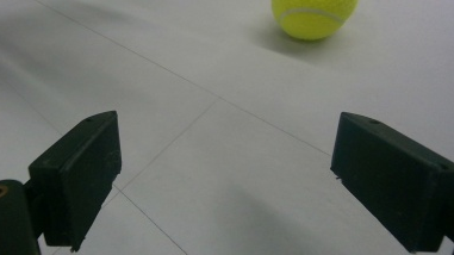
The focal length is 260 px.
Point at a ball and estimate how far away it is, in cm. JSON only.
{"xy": [315, 1], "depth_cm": 18.8}
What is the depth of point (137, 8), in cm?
28.7
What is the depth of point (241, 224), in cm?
13.3
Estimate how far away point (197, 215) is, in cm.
13.7
